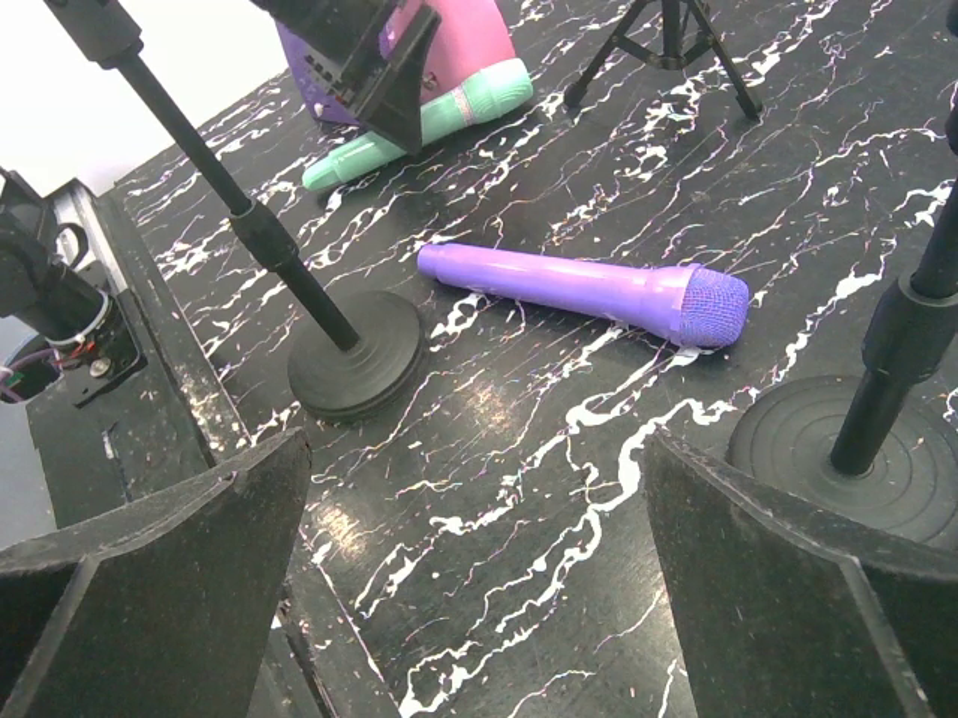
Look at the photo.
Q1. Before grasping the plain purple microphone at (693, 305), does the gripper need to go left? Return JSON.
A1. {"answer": false}

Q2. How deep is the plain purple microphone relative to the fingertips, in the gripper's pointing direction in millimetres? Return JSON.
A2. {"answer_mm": 157}

